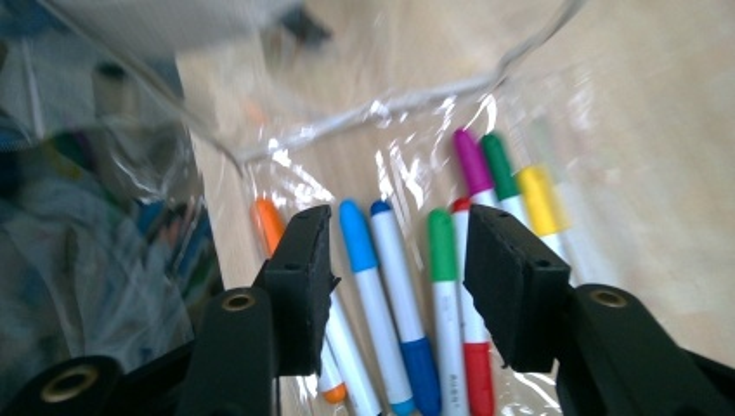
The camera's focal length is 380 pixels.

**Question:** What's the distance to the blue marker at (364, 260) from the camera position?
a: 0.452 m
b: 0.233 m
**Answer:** b: 0.233 m

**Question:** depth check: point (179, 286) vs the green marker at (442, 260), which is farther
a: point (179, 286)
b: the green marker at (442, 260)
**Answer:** a: point (179, 286)

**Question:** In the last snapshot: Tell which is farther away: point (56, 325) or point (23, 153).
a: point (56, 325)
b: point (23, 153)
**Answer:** b: point (23, 153)

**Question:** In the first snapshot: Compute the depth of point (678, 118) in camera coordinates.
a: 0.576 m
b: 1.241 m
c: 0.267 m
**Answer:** c: 0.267 m

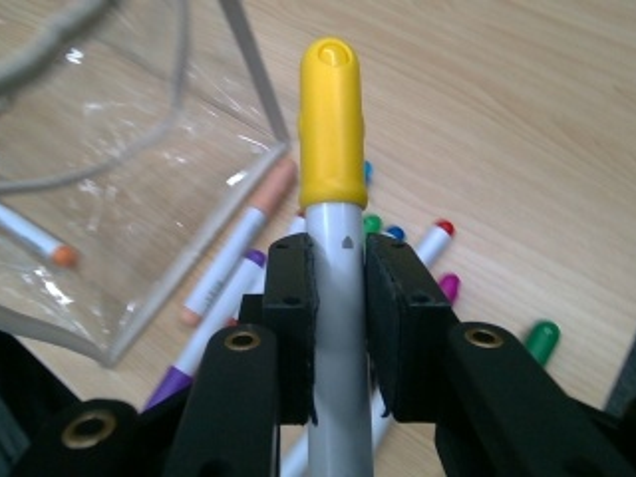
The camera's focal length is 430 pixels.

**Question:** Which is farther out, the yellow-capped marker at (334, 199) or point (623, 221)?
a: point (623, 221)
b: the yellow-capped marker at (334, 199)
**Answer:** a: point (623, 221)

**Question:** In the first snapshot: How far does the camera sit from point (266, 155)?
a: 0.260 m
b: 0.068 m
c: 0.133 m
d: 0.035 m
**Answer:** a: 0.260 m

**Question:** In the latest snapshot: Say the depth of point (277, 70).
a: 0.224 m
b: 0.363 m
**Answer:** b: 0.363 m

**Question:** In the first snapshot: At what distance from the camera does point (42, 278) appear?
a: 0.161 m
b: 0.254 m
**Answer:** b: 0.254 m

